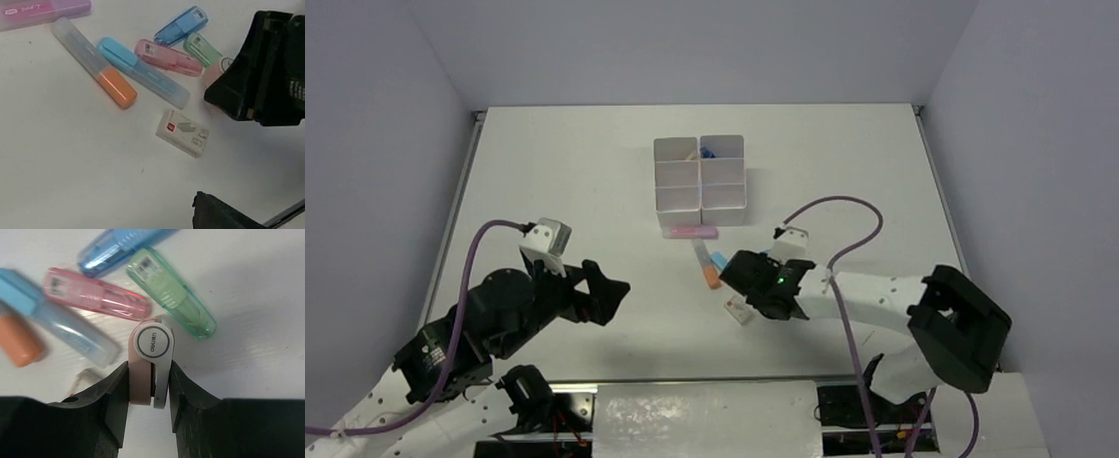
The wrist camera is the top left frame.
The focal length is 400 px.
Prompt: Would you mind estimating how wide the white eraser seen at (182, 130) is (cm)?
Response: About 3.5 cm

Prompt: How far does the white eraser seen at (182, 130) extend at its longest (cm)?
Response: About 5.6 cm

